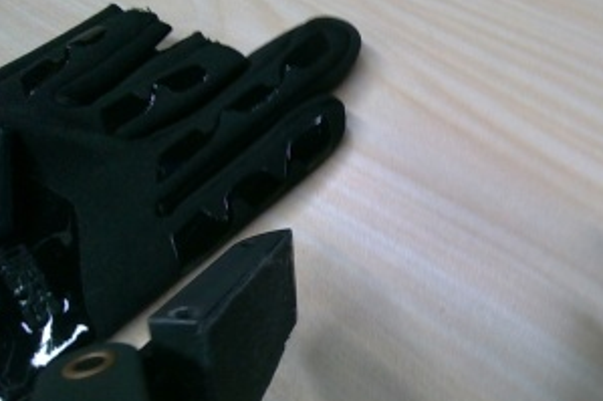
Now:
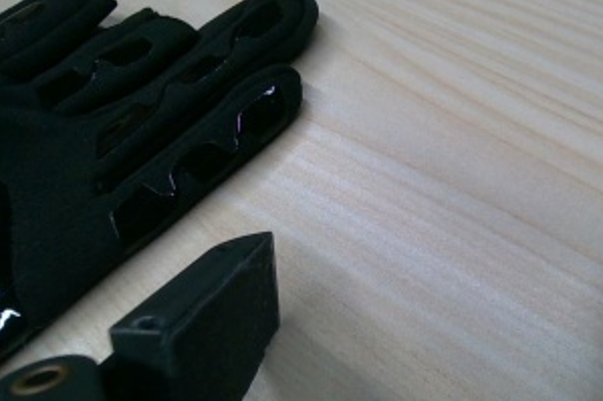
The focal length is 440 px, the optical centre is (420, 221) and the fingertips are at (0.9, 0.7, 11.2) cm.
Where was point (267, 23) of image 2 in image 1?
[314, 54]
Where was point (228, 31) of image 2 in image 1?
[278, 60]
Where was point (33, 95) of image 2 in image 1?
[96, 118]
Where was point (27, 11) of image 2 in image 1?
[90, 34]
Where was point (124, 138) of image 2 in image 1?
[182, 162]
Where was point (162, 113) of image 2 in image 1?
[218, 140]
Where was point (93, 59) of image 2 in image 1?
[152, 83]
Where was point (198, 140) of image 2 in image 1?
[251, 166]
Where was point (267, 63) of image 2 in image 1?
[314, 92]
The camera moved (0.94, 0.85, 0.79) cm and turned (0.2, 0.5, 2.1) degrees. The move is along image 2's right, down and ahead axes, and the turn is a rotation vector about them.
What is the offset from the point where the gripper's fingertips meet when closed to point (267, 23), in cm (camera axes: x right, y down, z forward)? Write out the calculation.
Match in image 1: (314, 54)
Lens distortion: small
Without the rotation = (314, 54) rotated by (-0.2, -0.5, -2.1) degrees = (304, 59)
Parallax in x = 304 - 267 = 37 px
Pixels from centre = 304 - 420 = -116 px
Depth = (focal length × move right - pixels from centre × move ahead) / parallax = (440 × 0.94 - (-116) × 0.79) / 37 = (413.6 - (-91.64)) / 37 = 505.24 / 37 = 13.7 cm
Right of the camera = (x - centre x) × depth / focal length = (267 - 420) × 13.7 / 440 = -4.8 cm
Down from the camera = (y - centre y) × depth / focal length = (23 - 221) × 13.7 / 440 = -6.2 cm
From the fingertips = (right, down, depth) - fingertips = (-4.8, -6.2, 13.7) - (0.9, 0.7, 11.2) = (-5.7, -6.9, 2.5) cm
Is that point where the fingertips would close? no
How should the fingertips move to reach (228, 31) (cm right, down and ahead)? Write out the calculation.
Match in image 1: (278, 60)
Lens distortion: small
Without the rotation = (278, 60) rotated by (-0.2, -0.5, -2.1) degrees = (268, 67)
Parallax in x = 268 - 228 = 40 px
Pixels from centre = 268 - 420 = -152 px
Depth = (focal length × move right - pixels from centre × move ahead) / parallax = (440 × 0.94 - (-152) × 0.79) / 40 = (413.6 - (-120.08)) / 40 = 533.68 / 40 = 13.3 cm
Right of the camera = (x - centre x) × depth / focal length = (228 - 420) × 13.3 / 440 = -5.8 cm
Down from the camera = (y - centre y) × depth / focal length = (31 - 221) × 13.3 / 440 = -5.7 cm
From the fingertips = (right, down, depth) - fingertips = (-5.8, -5.7, 13.3) - (0.9, 0.7, 11.2) = (-6.7, -6.4, 2.1) cm
Is that point where the fingertips would close? no
